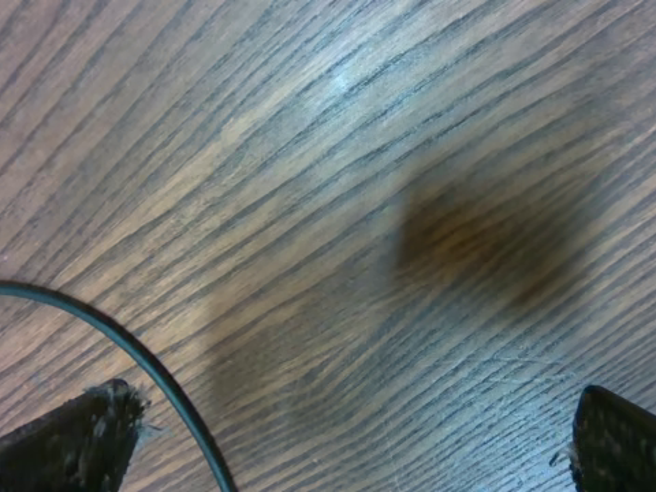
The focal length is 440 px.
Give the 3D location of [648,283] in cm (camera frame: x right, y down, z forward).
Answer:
(8.8, 1.0, 11.5)

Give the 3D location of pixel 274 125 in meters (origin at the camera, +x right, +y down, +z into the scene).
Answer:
(-0.015, -0.035, 0.128)

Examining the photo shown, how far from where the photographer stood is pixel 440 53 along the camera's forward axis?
116mm

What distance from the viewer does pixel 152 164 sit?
13.7 cm

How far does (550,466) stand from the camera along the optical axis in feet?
0.424

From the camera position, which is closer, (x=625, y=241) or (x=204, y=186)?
(x=625, y=241)

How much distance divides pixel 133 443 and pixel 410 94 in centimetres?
10.6

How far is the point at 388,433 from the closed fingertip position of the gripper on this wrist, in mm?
51

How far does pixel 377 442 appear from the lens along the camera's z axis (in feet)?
0.456

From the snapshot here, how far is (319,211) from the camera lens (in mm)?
130

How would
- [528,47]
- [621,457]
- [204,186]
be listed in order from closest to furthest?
[621,457]
[528,47]
[204,186]

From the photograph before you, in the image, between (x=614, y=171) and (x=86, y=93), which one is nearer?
(x=614, y=171)

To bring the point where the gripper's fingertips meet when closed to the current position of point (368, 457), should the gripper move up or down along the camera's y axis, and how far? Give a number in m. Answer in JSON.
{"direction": "down", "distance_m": 0.033}

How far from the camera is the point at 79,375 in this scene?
0.156m

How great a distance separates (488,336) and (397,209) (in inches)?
1.80

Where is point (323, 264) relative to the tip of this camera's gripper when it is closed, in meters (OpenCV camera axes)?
(-0.008, -0.029, 0.037)

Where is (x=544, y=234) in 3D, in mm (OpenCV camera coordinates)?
(60, -3, 118)

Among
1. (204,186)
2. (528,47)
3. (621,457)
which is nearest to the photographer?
(621,457)

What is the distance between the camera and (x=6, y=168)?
14.7 cm

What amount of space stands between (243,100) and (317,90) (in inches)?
0.85

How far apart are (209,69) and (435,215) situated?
7.7cm

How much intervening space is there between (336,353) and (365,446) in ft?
0.106

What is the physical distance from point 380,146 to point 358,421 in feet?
0.277

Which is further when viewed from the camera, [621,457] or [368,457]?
[368,457]

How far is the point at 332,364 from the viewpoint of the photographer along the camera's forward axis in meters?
0.137

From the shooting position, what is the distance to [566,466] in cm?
12.8

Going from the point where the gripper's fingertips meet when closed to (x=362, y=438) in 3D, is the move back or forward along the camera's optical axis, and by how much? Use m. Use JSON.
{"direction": "forward", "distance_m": 0.045}
